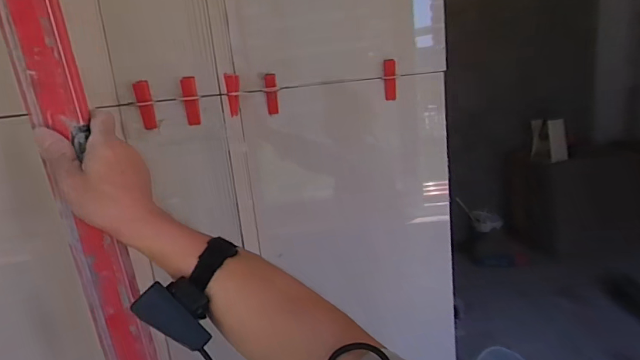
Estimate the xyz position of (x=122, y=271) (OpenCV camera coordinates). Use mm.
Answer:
(-208, 97, 447)

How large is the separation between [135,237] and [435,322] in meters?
0.735

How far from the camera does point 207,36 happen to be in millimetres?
650

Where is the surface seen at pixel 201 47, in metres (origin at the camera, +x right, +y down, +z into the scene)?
(-0.183, -0.204, 0.653)

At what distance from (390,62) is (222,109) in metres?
0.323

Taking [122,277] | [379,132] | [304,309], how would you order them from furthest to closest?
1. [379,132]
2. [122,277]
3. [304,309]

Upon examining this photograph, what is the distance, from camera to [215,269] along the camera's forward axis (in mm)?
389

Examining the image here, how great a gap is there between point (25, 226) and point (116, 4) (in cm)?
36.5

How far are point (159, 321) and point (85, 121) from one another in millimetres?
203

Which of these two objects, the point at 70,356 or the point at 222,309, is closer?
the point at 222,309

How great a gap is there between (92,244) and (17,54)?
19.2 cm

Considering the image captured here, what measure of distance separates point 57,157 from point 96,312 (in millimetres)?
176

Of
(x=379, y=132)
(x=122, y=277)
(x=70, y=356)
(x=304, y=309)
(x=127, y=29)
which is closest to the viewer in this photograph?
(x=304, y=309)

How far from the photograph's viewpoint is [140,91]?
66.3cm

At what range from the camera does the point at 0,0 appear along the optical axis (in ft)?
1.228

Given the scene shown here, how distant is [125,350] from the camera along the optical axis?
0.468m

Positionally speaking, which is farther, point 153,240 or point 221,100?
point 221,100

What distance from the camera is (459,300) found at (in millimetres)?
2548

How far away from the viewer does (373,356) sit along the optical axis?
33.0 centimetres

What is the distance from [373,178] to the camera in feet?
5.746

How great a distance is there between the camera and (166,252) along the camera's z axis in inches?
15.34

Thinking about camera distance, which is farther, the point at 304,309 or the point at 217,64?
the point at 217,64

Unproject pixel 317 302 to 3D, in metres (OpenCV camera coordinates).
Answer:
(-0.002, 0.109, 0.374)
